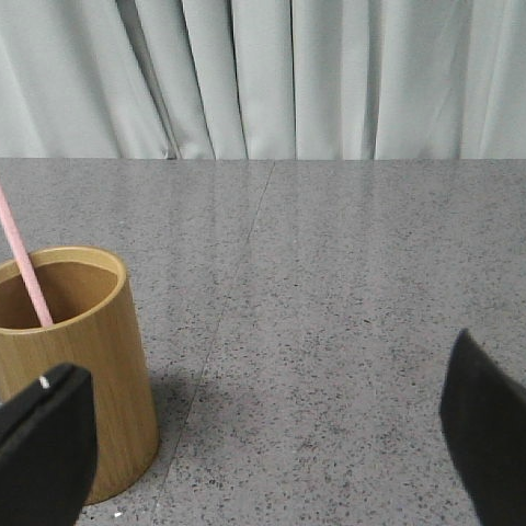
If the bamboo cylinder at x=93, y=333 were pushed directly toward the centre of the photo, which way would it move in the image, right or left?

Right

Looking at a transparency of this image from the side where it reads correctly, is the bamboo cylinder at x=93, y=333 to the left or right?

Left

